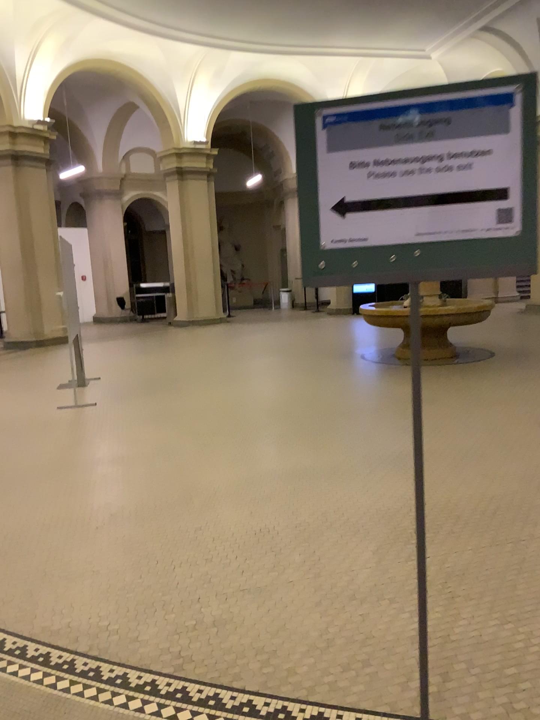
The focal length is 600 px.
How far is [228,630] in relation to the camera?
245cm

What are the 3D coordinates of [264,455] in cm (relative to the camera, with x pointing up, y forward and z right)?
(-81, 469, -3)

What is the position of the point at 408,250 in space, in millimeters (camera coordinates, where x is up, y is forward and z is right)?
(223, 1310, 304)

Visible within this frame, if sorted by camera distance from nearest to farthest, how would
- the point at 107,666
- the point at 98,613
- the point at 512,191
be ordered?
the point at 512,191 → the point at 107,666 → the point at 98,613

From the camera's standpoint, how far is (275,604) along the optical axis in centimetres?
262

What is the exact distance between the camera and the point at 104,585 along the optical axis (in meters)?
2.86

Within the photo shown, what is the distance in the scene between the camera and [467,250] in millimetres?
1288

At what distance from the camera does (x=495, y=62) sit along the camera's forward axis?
1481mm

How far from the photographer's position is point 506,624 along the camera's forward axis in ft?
7.84

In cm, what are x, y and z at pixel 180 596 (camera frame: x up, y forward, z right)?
(-111, 273, -40)

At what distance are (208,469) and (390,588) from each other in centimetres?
202

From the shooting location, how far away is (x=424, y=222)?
51.1 inches

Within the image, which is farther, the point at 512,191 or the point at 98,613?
the point at 98,613

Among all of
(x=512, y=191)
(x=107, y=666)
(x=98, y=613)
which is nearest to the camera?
(x=512, y=191)

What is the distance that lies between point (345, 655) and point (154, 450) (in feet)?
9.77

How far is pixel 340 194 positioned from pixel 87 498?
3.29 m

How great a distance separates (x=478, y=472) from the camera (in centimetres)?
405

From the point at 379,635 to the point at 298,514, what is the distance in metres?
1.23

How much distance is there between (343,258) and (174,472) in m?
3.38

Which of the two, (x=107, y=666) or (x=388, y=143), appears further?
(x=107, y=666)

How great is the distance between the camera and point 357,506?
11.9 ft

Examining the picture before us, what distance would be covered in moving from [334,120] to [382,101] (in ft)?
0.35
